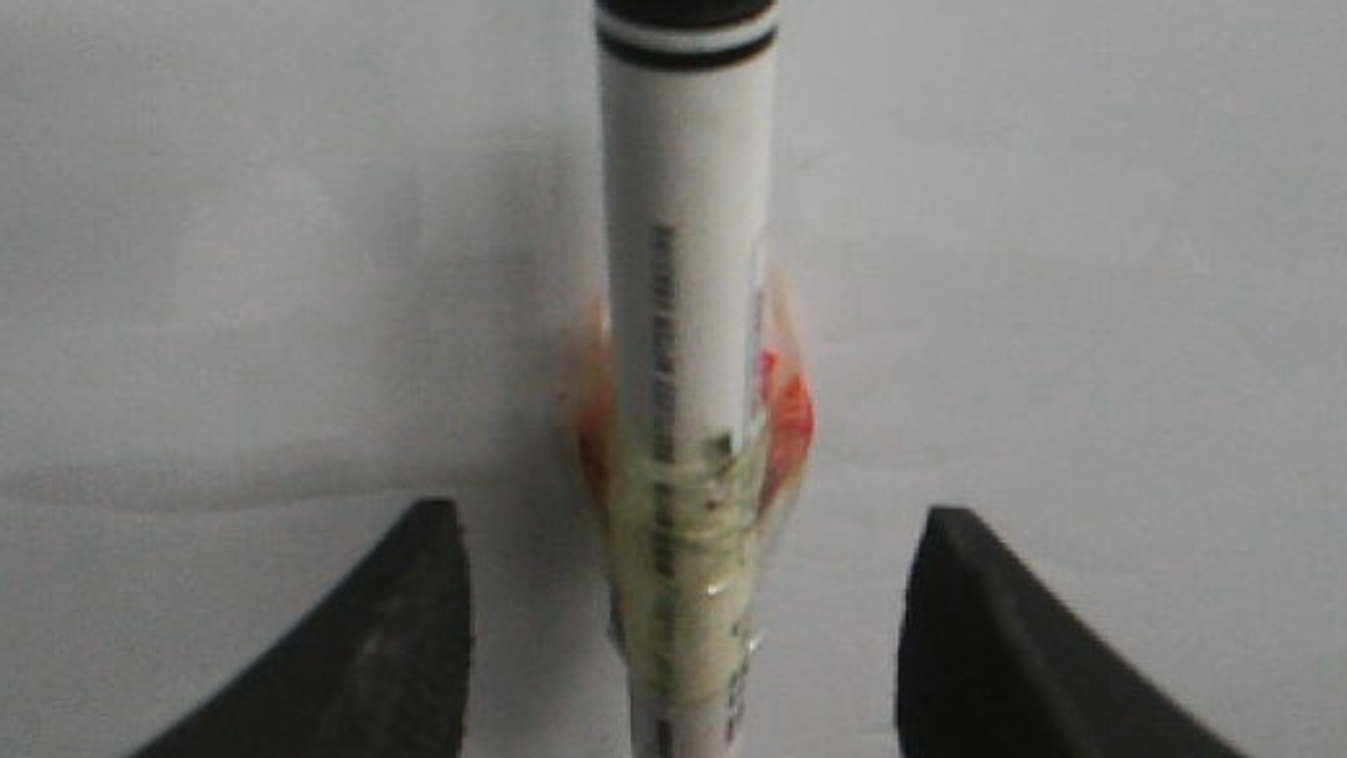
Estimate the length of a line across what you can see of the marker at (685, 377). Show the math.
Actual size: about 1.5 cm
Endpoints: (613, 377), (759, 377)
Size in the image = 759 - 613 = 146 px
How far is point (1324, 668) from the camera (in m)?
0.24
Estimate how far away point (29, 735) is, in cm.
16.2
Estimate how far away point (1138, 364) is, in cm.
17.5
